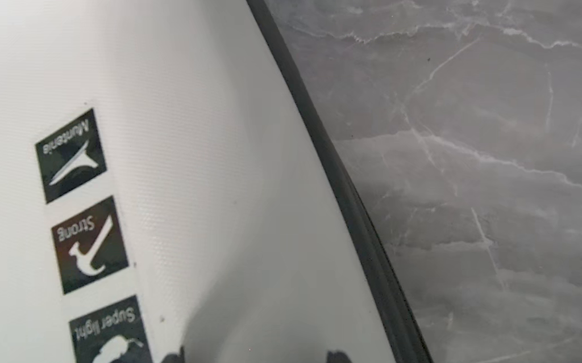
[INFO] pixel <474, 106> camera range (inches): 10.2
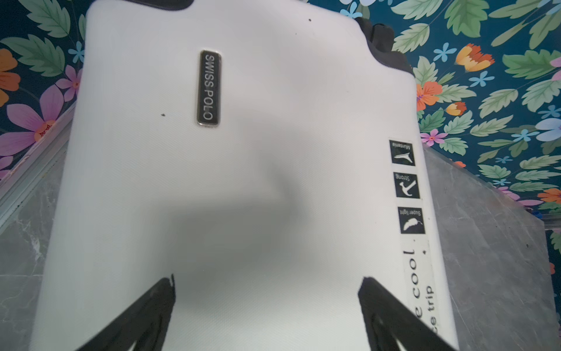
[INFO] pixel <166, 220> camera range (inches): 5.2
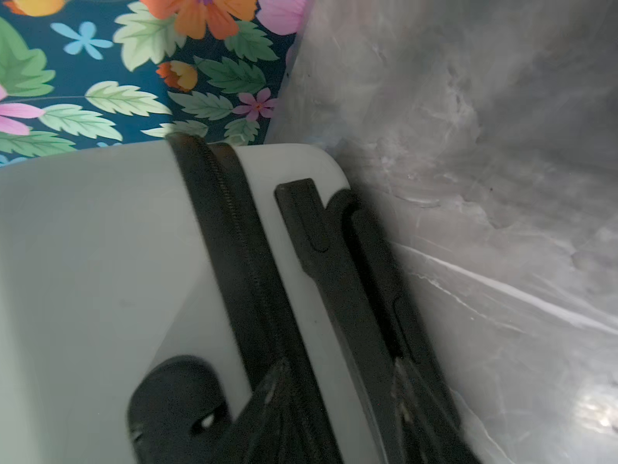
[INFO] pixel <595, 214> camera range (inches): 3.3
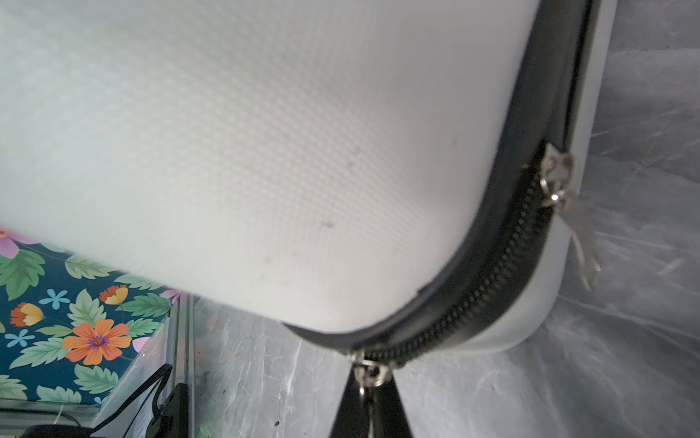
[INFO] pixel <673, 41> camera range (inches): 6.1
